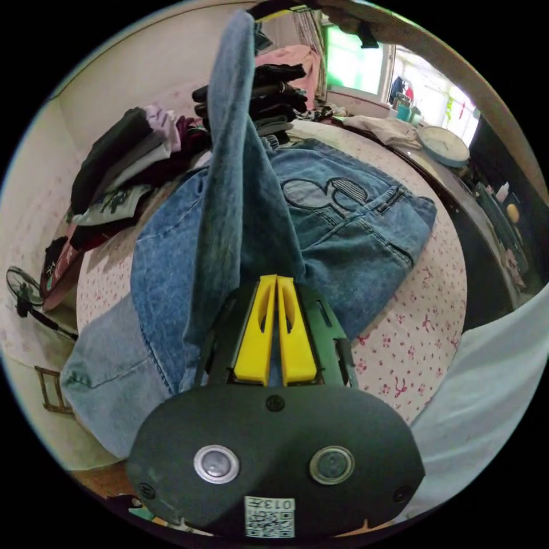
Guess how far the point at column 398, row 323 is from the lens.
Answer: 191 mm
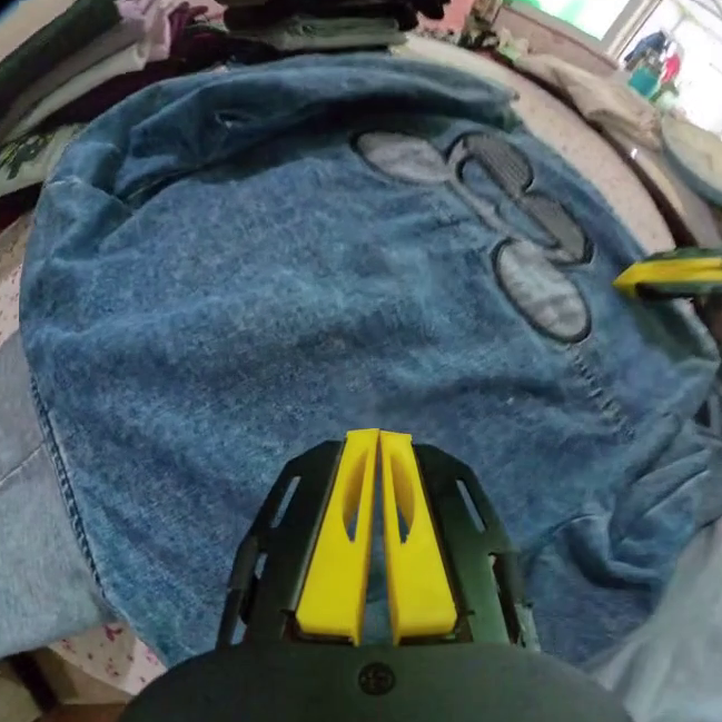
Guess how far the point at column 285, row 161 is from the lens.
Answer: 266 mm
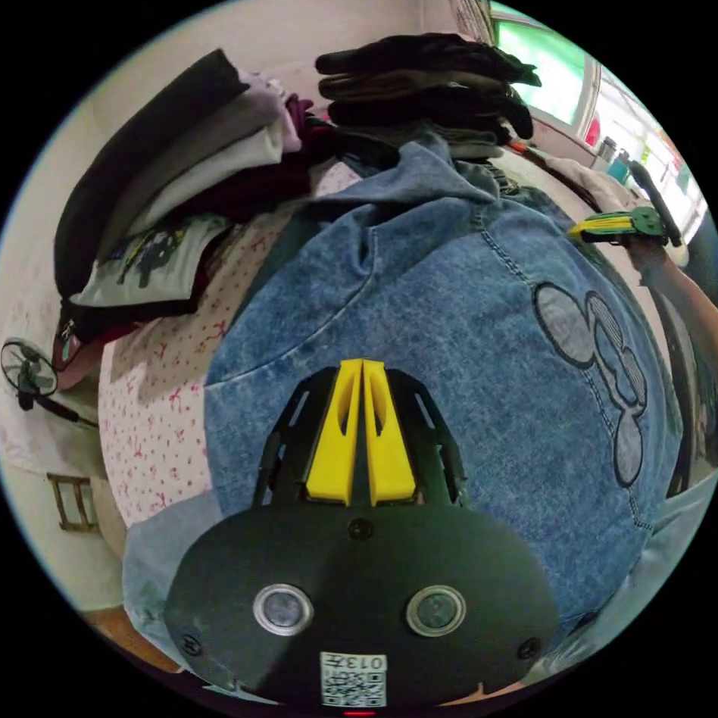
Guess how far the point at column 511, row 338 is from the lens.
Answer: 164 mm
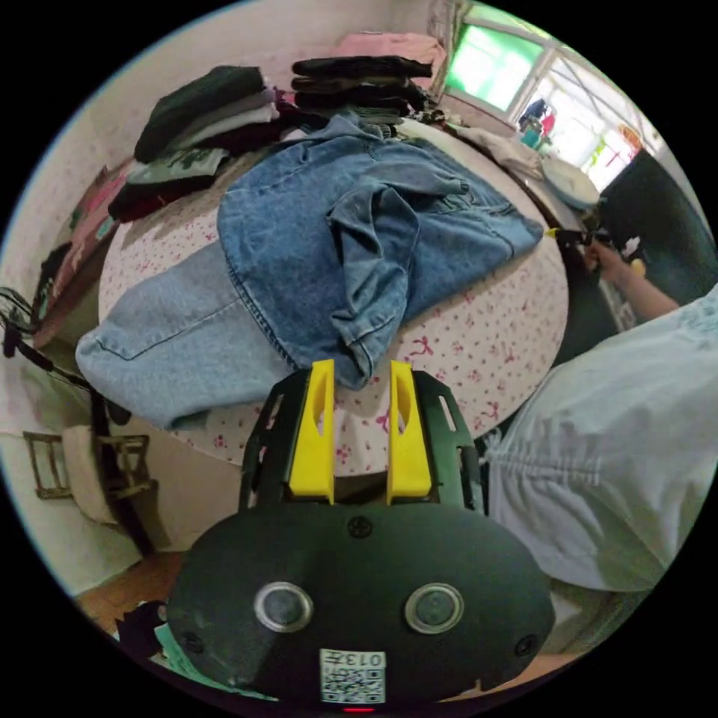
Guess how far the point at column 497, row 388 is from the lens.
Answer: 247 mm
